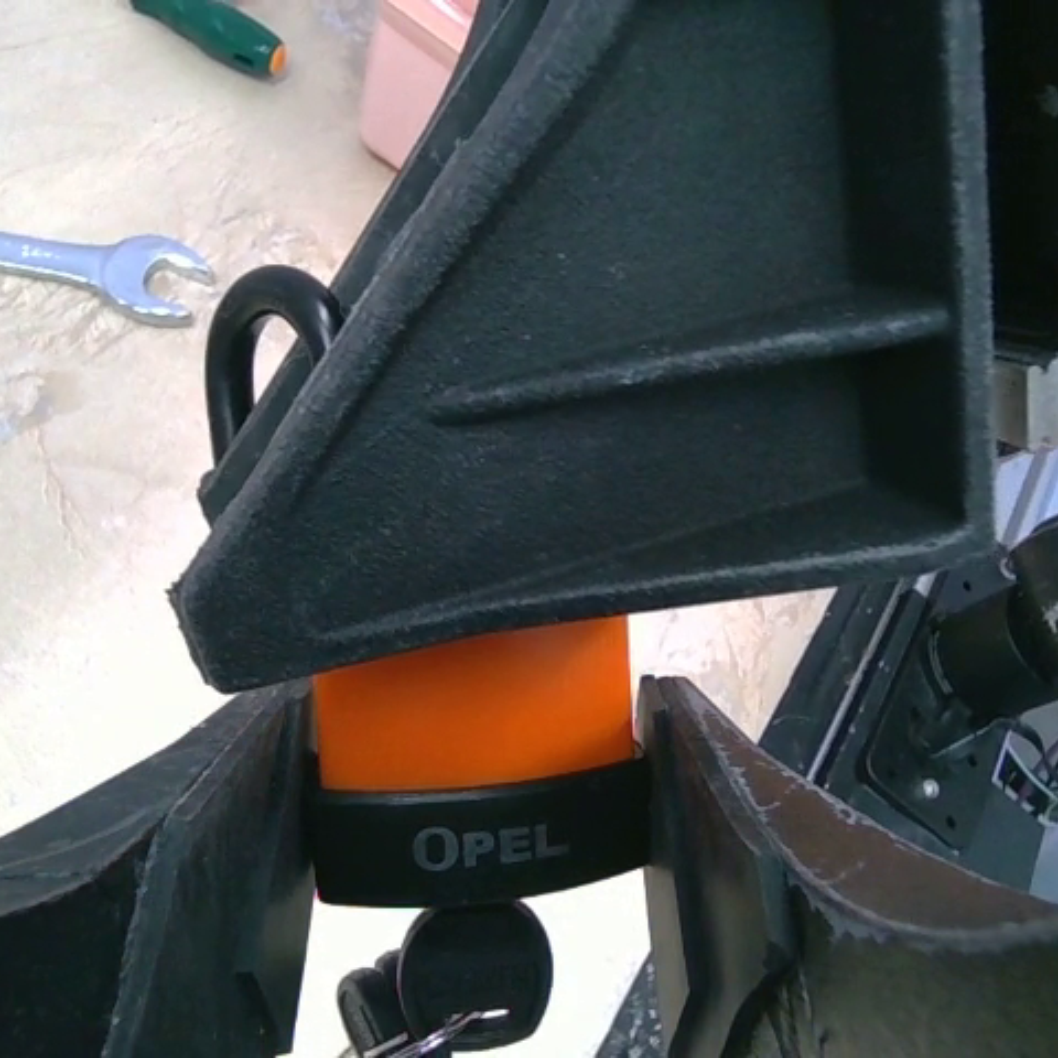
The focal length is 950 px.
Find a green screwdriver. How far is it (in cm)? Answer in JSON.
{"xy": [247, 54], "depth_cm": 51.4}
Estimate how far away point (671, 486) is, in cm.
9.4
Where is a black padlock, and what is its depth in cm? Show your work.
Position in the image: (474, 948)
Endpoints: (397, 986), (552, 970)
Size in the image = √((552 - 397)² + (986 - 970)²) = 156 px
Real size ≈ 2.1 cm
Distance = focal length · real size / size in the image = 950 · 2.1 / 156 = 12.8 cm
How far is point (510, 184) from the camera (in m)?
0.083
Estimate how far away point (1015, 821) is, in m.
0.501
